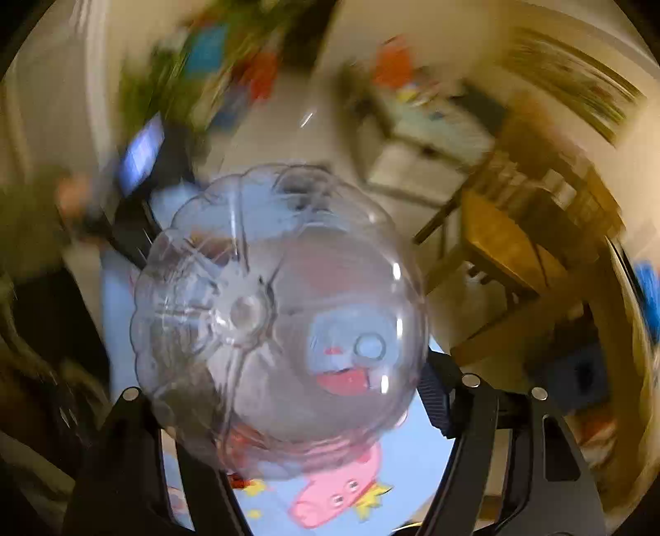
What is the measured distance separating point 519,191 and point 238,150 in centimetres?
139.8

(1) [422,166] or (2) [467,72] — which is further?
(2) [467,72]

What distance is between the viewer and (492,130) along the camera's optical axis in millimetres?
1987

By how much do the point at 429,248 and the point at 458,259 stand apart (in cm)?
53.8

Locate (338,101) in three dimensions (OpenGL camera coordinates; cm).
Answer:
(4.9, 159.4, -209.8)

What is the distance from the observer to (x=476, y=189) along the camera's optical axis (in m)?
0.879

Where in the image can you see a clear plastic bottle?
(280,313)

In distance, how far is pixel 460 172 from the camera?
129.1 cm

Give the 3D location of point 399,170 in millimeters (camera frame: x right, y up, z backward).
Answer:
(358, 515, -1276)

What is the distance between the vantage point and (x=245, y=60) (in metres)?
1.291

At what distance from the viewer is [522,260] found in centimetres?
70.8

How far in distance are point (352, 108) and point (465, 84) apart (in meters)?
1.914

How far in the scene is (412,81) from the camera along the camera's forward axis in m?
1.400

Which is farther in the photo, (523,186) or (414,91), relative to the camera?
(414,91)

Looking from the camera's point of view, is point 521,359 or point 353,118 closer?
point 521,359

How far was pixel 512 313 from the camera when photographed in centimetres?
68.3

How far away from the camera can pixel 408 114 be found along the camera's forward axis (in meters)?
1.093

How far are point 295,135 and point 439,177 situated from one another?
3.066ft
